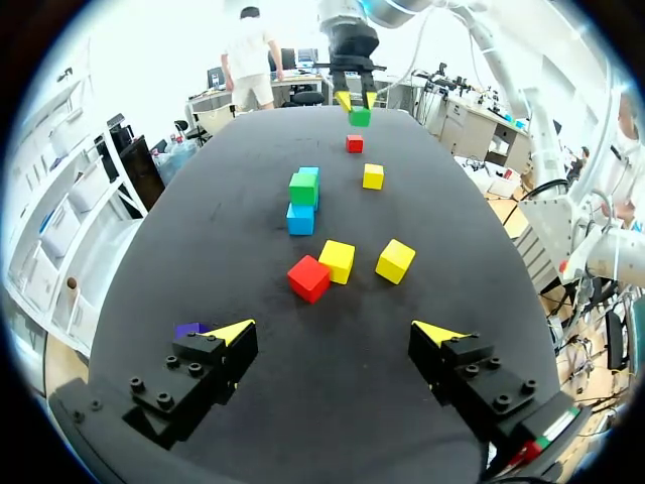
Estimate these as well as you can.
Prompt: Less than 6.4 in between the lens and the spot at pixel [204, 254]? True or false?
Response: false

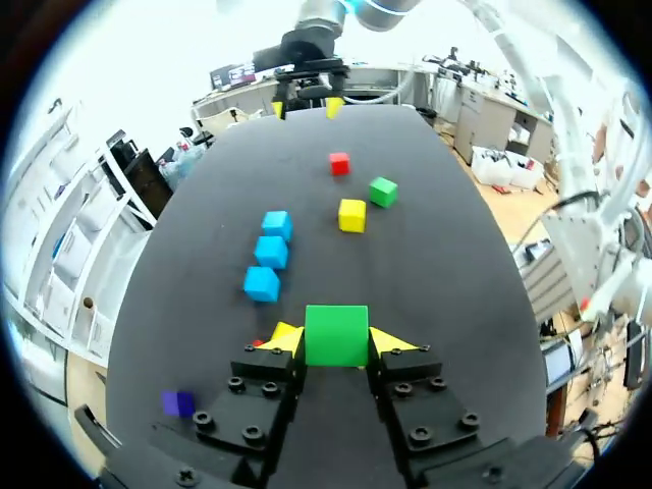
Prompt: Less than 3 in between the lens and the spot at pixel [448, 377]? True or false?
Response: false

